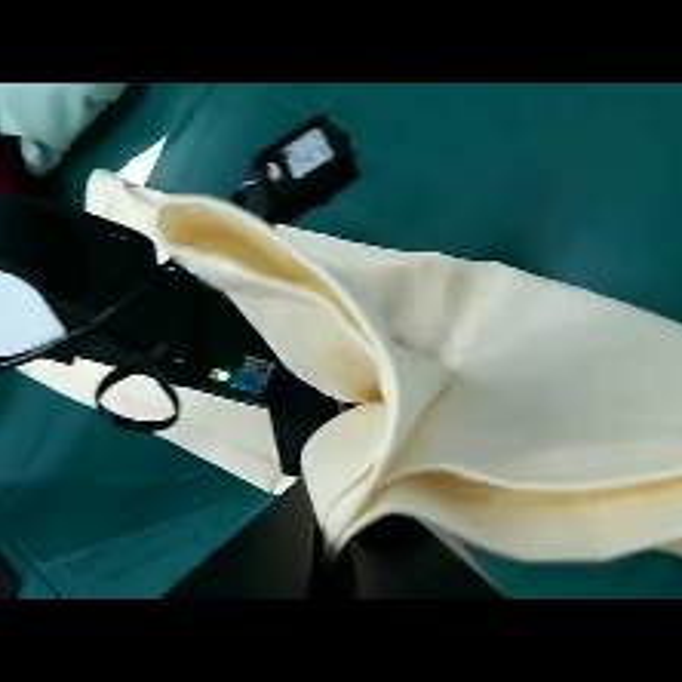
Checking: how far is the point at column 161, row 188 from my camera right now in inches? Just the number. 24.0
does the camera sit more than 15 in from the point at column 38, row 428 Yes.
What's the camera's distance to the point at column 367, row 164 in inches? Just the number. 20.6
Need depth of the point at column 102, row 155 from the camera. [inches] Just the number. 25.7
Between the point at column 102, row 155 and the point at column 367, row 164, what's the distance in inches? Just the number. 10.9
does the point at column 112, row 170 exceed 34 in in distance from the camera No.
